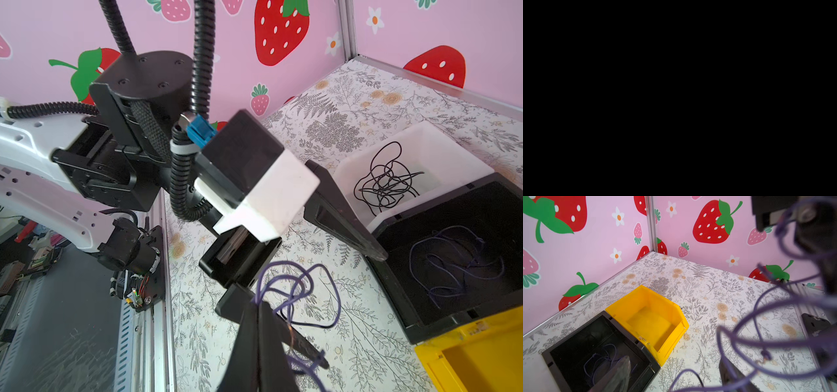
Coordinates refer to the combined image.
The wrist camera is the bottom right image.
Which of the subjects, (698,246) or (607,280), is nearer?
(607,280)

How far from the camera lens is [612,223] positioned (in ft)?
1.45

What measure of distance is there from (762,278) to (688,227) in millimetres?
438

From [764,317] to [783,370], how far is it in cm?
14.3

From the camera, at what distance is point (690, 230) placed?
1.839ft

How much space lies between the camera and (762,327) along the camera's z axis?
331mm

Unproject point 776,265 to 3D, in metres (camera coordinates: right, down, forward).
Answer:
(0.448, -0.134, 0.492)

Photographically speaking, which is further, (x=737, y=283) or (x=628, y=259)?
(x=628, y=259)

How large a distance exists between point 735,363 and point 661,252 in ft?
2.17

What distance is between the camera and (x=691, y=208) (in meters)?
0.51

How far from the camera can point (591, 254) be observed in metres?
0.41

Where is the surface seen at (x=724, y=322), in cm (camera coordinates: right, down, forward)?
(15.0, 7.3, 34.0)

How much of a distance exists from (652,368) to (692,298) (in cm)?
25.2

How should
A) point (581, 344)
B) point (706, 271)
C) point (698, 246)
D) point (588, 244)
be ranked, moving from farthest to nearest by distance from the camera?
point (698, 246) > point (706, 271) > point (588, 244) > point (581, 344)

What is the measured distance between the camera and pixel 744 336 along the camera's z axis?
31.2 centimetres

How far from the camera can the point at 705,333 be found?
1.026ft

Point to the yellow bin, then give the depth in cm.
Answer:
(659, 304), 31.9 cm

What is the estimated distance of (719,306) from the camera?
15.02 inches
